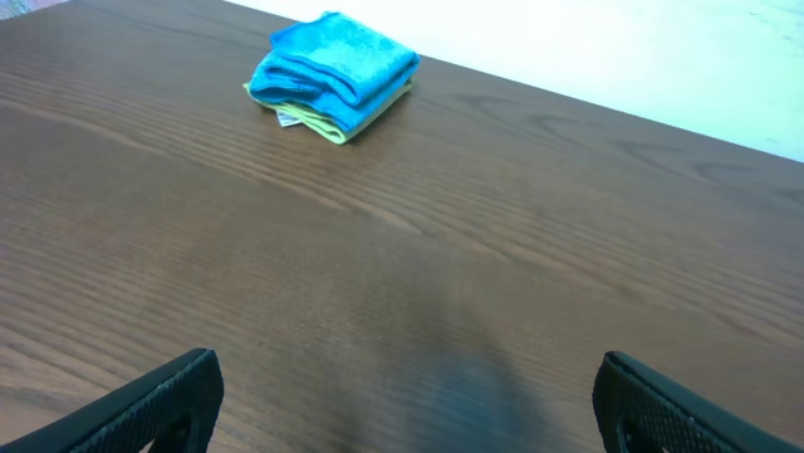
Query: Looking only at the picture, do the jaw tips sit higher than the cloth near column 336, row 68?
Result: no
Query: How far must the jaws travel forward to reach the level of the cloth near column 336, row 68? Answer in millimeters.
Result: 304
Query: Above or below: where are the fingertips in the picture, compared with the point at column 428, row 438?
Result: above
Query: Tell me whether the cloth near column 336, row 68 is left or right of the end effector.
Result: left
